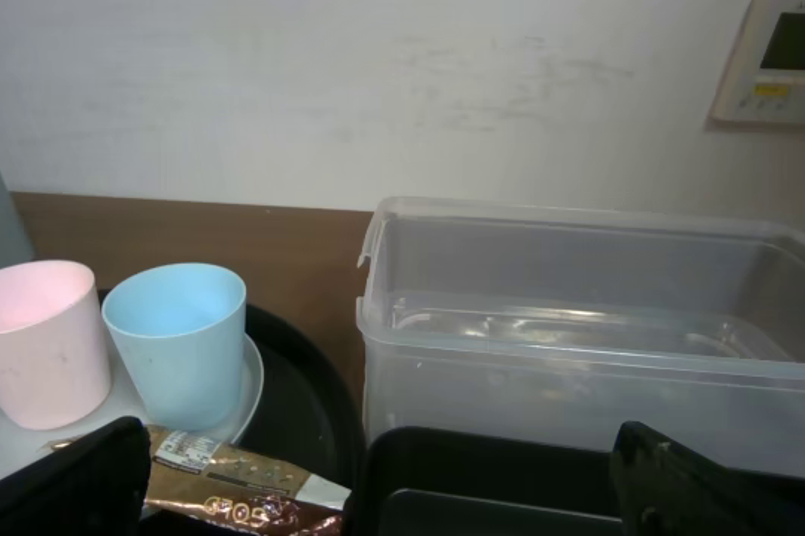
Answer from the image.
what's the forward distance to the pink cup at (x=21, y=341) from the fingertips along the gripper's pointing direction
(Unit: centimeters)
13.4
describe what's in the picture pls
Two cups, a shiny brown and gold wrapper, black trays and an empty clear bin sit in front of a scuffed white wall, with dark gripper fingers at the bottom edge.
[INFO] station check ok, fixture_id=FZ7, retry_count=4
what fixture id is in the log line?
The fixture id is FZ7.
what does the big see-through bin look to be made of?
It looks like clear plastic.
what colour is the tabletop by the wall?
brown
